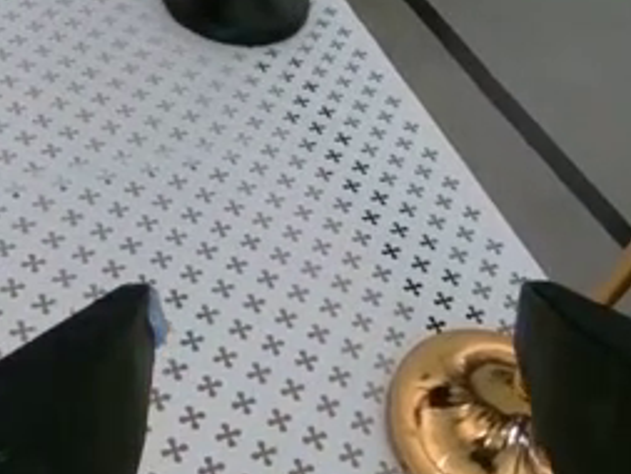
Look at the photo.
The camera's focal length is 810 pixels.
The distance from the camera to the point at (347, 300) is 27 cm.
Depth-wise, of the point at (243, 365) and the point at (522, 98), the nearer is the point at (243, 365).
Comparing how far the point at (522, 153) and the point at (332, 362) are from the camera, the nearer is the point at (332, 362).
